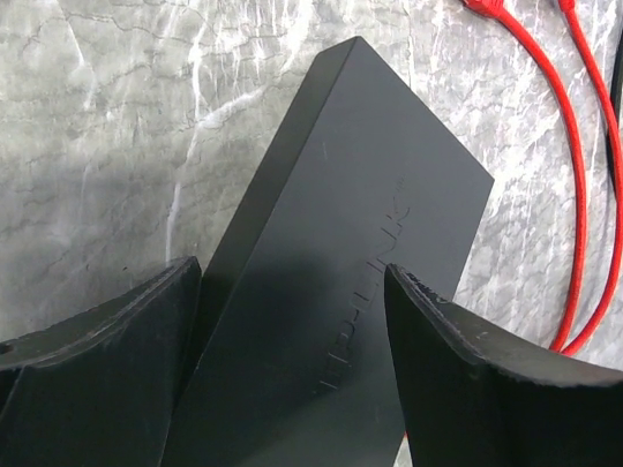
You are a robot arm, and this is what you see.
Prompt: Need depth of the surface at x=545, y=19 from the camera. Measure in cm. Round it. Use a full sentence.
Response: The estimated depth of the surface at x=545, y=19 from the camera is 28 cm.

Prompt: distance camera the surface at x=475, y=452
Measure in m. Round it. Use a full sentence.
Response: Looking through the camera, the surface at x=475, y=452 is about 0.07 m away.

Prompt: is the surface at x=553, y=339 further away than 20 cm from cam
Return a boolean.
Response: true

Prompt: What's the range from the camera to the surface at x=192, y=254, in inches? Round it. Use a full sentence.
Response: The z-distance from the camera to the surface at x=192, y=254 is 6 in.

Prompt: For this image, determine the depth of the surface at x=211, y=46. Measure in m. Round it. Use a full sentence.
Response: The z-distance from the camera to the surface at x=211, y=46 is 0.15 m.

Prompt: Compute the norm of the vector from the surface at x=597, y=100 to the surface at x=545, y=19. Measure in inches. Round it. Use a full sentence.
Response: The surface at x=597, y=100 and the surface at x=545, y=19 sit about 3 in from each other.

